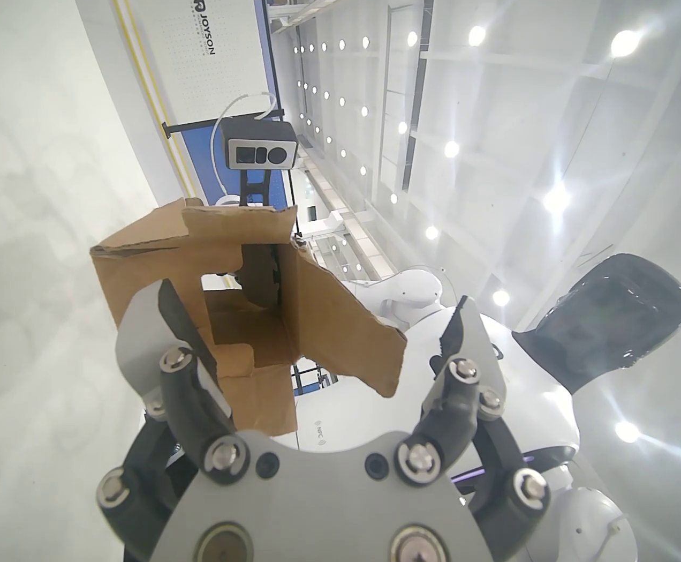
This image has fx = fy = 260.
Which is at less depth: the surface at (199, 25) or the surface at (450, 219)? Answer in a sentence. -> Of the surface at (199, 25) and the surface at (450, 219), the one in front from the camera's view is the surface at (199, 25).
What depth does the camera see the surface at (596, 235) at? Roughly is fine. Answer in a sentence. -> The camera is separated from the surface at (596, 235) by 3.3 meters.
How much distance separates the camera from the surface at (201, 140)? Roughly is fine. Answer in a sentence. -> The range from the camera to the surface at (201, 140) is 2.5 meters.
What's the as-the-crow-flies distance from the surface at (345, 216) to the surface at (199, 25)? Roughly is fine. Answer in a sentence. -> The 3D distance between the surface at (345, 216) and the surface at (199, 25) comes to 5.3 meters.
